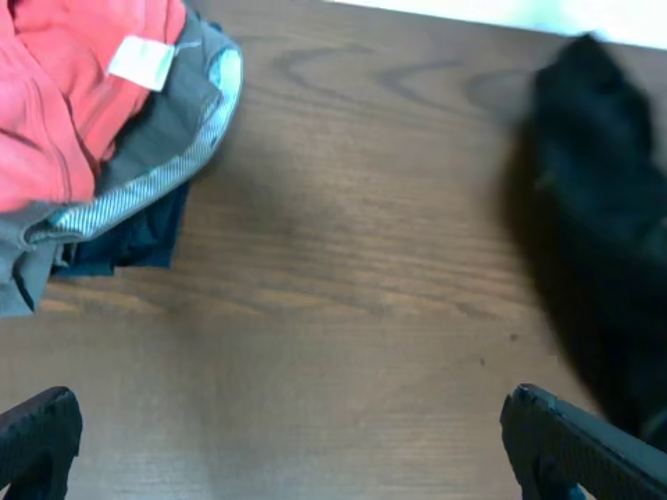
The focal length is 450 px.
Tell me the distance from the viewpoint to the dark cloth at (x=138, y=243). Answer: Approximately 312 mm.
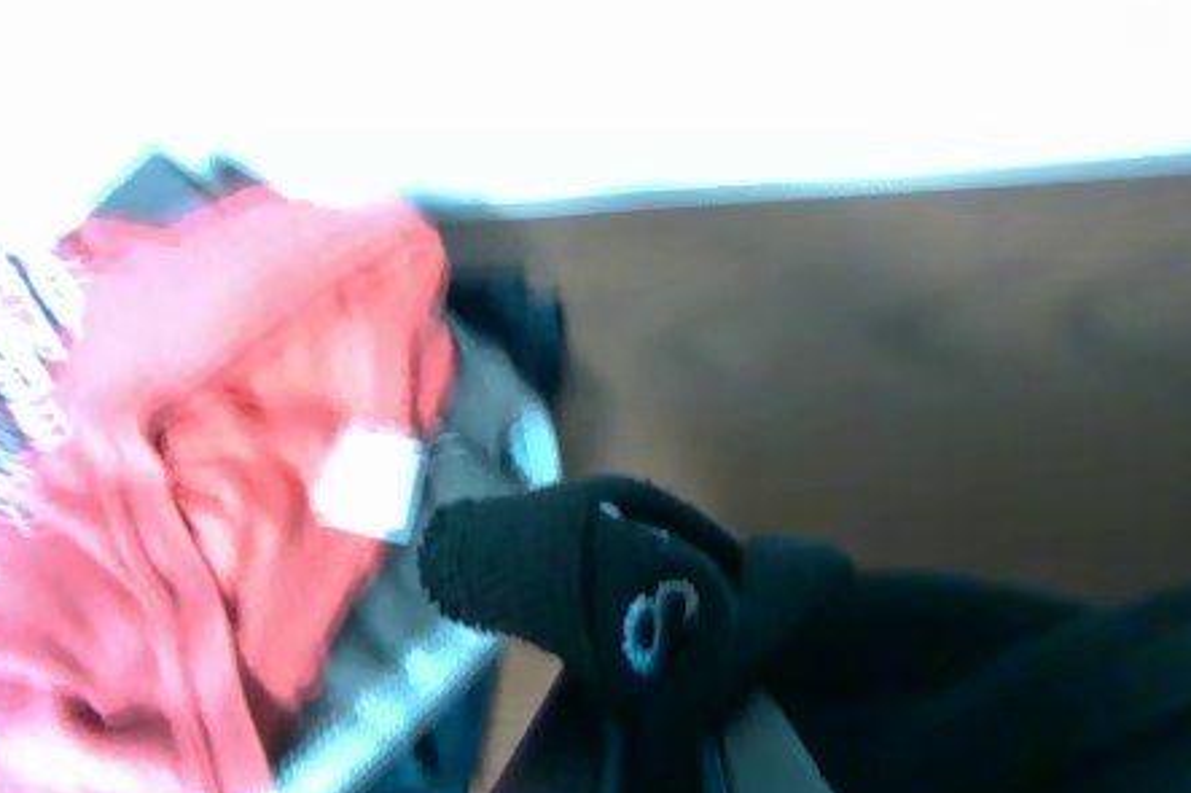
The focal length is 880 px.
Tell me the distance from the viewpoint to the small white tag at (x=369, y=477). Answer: Approximately 314 mm.
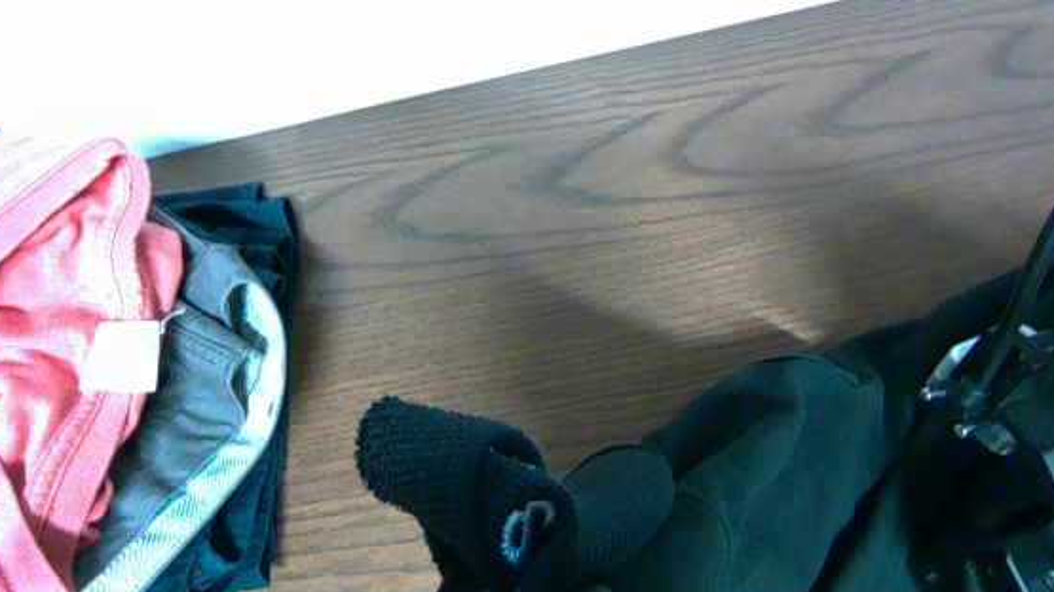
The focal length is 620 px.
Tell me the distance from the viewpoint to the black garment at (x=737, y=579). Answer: Approximately 288 mm.
